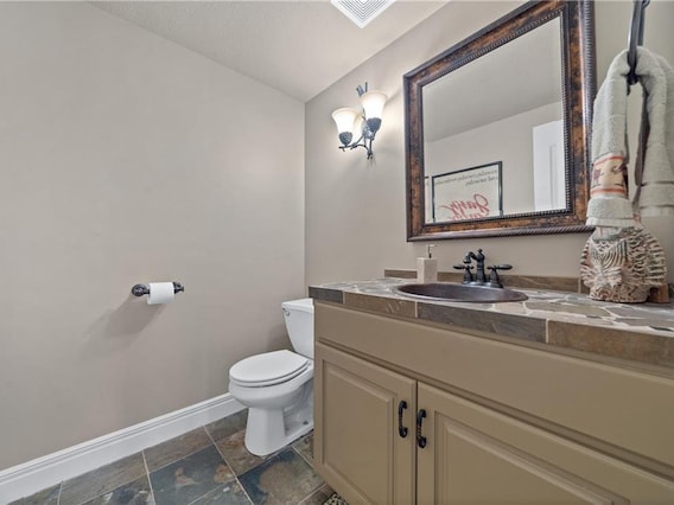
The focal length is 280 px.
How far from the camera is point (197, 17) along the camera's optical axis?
4.84 feet

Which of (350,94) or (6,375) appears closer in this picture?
(6,375)

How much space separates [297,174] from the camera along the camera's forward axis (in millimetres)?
2209

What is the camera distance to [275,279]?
2.09 metres

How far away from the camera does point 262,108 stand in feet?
6.63

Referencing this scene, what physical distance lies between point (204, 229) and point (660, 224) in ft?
6.72

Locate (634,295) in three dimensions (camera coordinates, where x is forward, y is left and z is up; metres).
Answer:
(0.79, -0.83, -0.12)

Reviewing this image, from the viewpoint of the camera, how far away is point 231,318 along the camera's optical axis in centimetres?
188

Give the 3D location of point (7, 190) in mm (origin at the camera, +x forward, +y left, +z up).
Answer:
(1215, 1409, 266)

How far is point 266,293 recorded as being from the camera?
2.04 meters

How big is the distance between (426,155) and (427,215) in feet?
1.03

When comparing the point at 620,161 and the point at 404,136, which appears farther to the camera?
the point at 404,136

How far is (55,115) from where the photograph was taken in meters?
1.32

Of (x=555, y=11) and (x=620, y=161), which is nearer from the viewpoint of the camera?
(x=620, y=161)

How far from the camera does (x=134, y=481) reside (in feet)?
4.26

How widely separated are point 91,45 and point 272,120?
3.27ft

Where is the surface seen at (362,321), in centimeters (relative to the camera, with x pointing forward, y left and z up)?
(100, -9, -25)

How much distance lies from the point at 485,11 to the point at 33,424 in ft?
9.00

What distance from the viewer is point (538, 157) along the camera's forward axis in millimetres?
1137

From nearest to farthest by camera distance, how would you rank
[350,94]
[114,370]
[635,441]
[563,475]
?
[635,441] < [563,475] < [114,370] < [350,94]

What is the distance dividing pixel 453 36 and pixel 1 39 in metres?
2.01

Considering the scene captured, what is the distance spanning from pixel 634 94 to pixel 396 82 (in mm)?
1047

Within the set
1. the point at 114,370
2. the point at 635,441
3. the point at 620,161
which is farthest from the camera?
the point at 114,370
